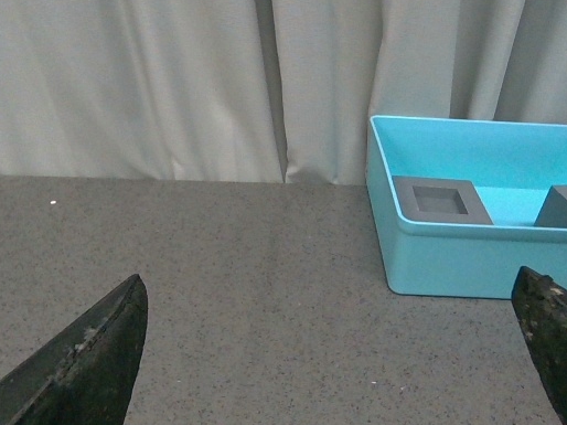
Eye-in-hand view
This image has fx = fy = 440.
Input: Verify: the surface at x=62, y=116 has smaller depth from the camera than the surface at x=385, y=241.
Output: no
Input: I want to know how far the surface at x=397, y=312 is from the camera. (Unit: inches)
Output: 17.6 inches
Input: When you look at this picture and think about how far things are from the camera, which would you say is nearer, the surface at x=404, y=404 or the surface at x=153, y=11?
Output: the surface at x=404, y=404
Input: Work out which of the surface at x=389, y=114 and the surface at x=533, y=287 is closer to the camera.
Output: the surface at x=533, y=287
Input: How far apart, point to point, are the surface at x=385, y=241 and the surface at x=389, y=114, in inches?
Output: 7.9 inches
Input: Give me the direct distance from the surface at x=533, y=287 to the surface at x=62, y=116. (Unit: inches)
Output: 24.8 inches
